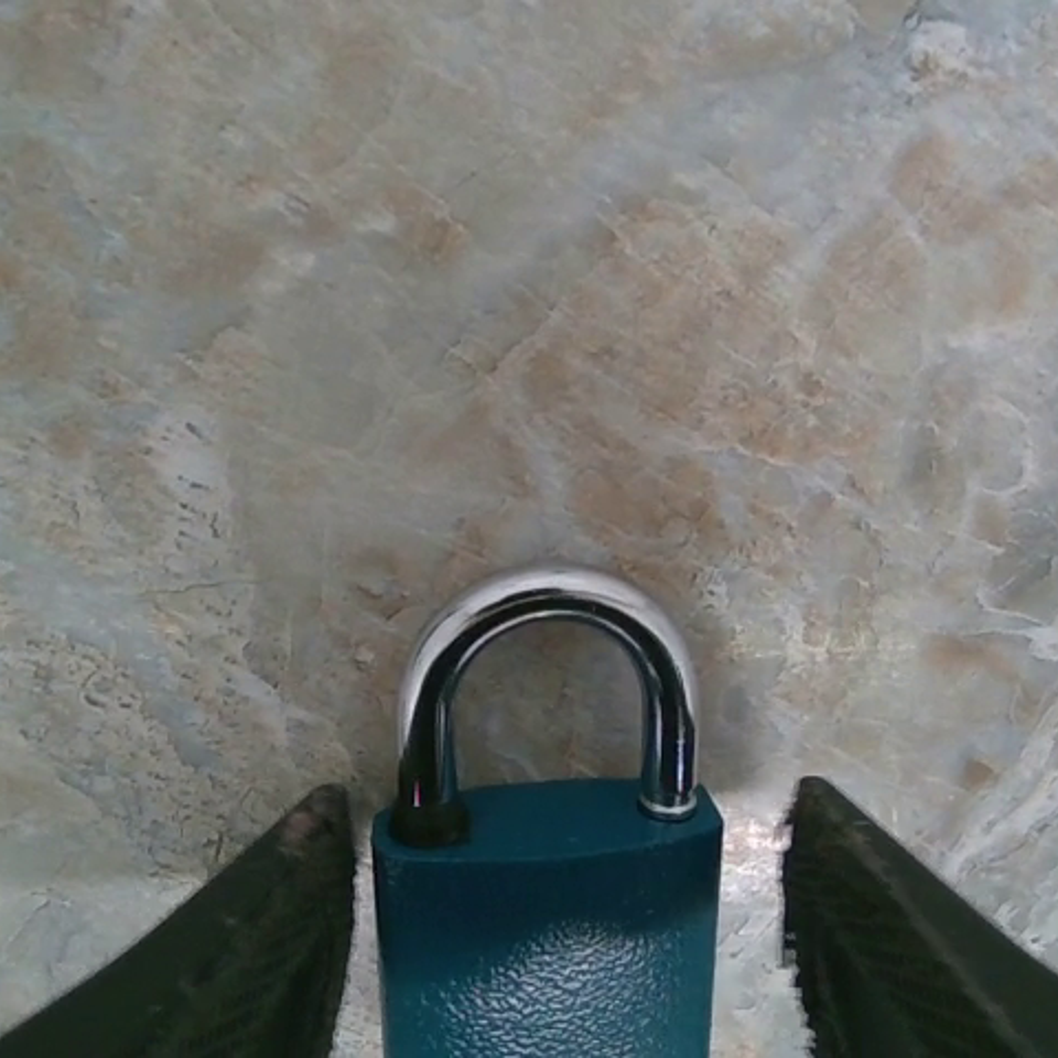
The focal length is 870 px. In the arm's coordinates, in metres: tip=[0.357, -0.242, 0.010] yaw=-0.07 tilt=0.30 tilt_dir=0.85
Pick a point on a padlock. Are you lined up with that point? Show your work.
Padlock: pixel (549, 909)
Spot straight below the gripper: (571, 830)
Gap right in the picture: about -0.004 m
Gap up in the picture: about -0.002 m
Picture right, in the arm's axes = (cos(yaw), sin(yaw)) = (cos(-0.07), sin(-0.07)) = (0.998, -0.070)
Picture up, in the arm's axes = (-sin(yaw), cos(yaw)) = (0.070, 0.998)
Move = gap right * picture right + gap up * picture up = -0.004 * (0.998, -0.070) + (-0.002) * (0.070, 0.998) = (-0.004, -0.002) m
Goal = tip + move = (0.357, -0.242) + (-0.004, -0.002) = (0.353, -0.244) m
Length of the move = sqrt((-0.004)^2 + (-0.002)^2) = 0.004 m
Lined up (within 0.02 m)? 0.004 < 0.02, so yes
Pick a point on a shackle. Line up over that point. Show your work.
Shackle: pixel (534, 594)
Spot straight below the gripper: (571, 830)
Gap right in the picture: about -0.003 m
Gap up in the picture: about 0.028 m
Picture right, in the arm's axes = (cos(yaw), sin(yaw)) = (cos(-0.07), sin(-0.07)) = (0.998, -0.070)
Picture up, in the arm's axes = (-sin(yaw), cos(yaw)) = (0.070, 0.998)
Move = gap right * picture right + gap up * picture up = -0.003 * (0.998, -0.070) + 0.028 * (0.070, 0.998) = (-0.001, 0.028) m
Goal = tip + move = (0.357, -0.242) + (-0.001, 0.028) = (0.356, -0.214) m
Length of the move = sqrt((-0.001)^2 + 0.028^2) = 0.028 m
Lined up before the move (within 0.02 m)? 0.028 >= 0.02, so no
